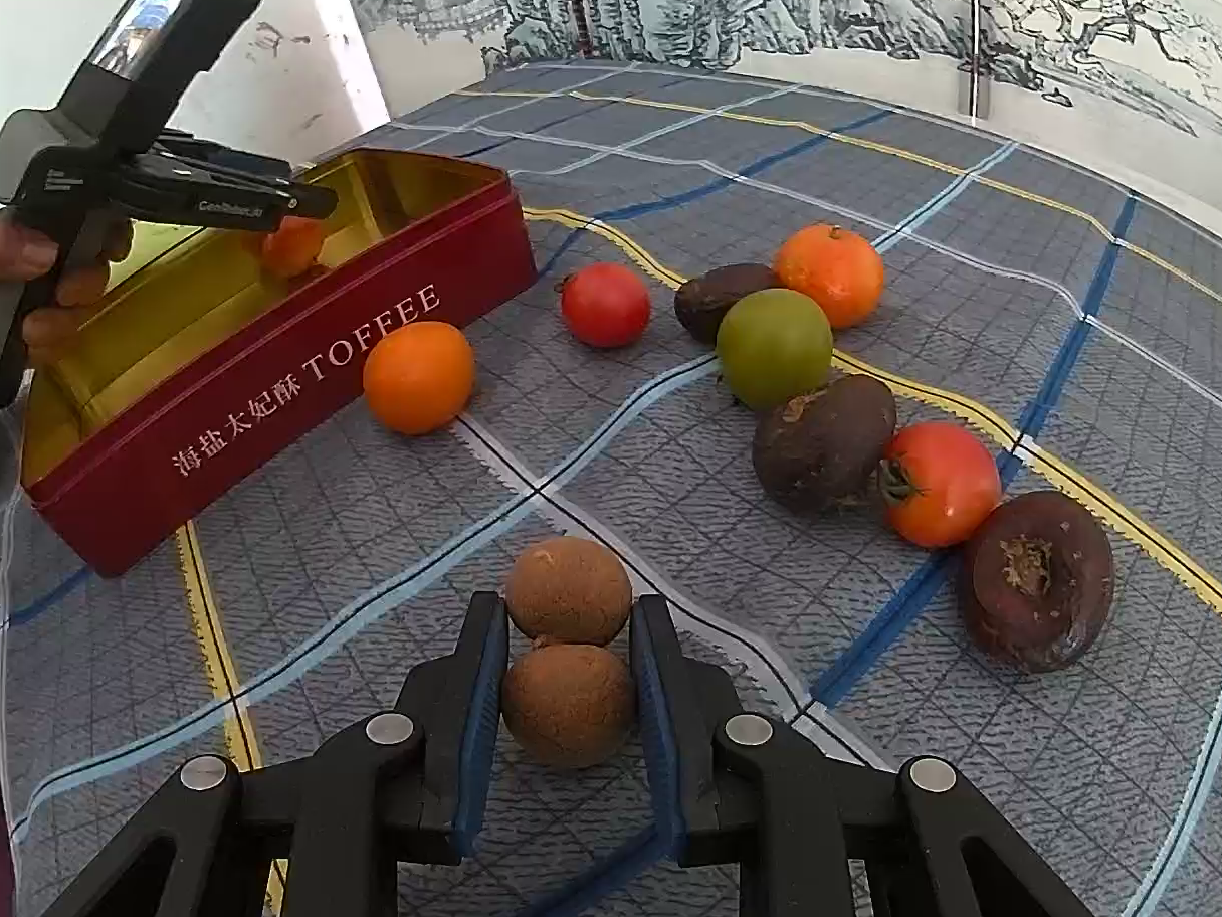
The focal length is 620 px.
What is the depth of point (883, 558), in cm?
14.2
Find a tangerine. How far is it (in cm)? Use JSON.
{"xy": [291, 242], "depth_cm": 30.4}
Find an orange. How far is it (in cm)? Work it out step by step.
Pixel: (419, 376)
Endpoints: (367, 402), (472, 353)
Apparent size = sqrt((472 - 367)**2 + (402 - 353)**2) = 116 px
Physical size ~ 3.8 cm
Distance from the camera = focal length * physical size / apparent size = 620 * 3.8 / 116 = 20.3 cm
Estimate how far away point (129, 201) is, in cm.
17.9
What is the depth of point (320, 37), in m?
0.930
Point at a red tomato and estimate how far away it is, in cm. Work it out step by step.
Pixel: (605, 304)
Endpoints: (560, 306), (651, 306)
Apparent size = 651 - 560 = 91 px
Physical size ~ 3.2 cm
Distance from the camera = focal length * physical size / apparent size = 620 * 3.2 / 91 = 21.8 cm
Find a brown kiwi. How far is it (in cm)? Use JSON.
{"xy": [568, 703], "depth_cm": 9.9}
